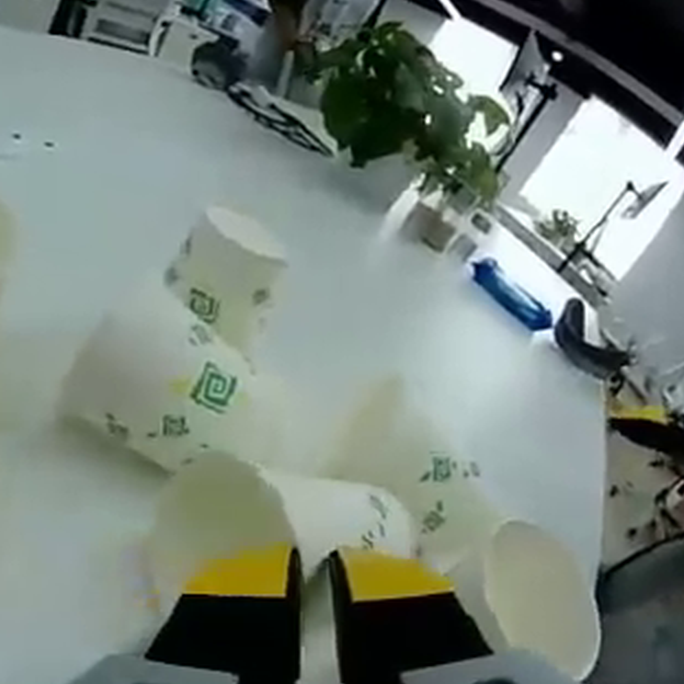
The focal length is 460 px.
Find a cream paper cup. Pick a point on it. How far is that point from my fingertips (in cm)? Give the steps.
Where the fingertips would meet: at (306, 508), depth ≈ 12.4 cm
Cream paper cup: at (156, 380), depth ≈ 15.7 cm
Ahead = object depth - fingertip depth = 15.7 - 12.4 = 3.3 cm
Right of the fingertips ≈ -5.4 cm
Down from the fingertips ≈ -3.3 cm
Straight-line distance = sqrt(ahead^2 + right^2 + down^2) = sqrt(3.3^2 + (-5.4)^2 + (-3.3)^2) = 7.1 cm
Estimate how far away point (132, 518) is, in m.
0.17
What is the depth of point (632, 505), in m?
2.44
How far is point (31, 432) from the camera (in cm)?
16.9
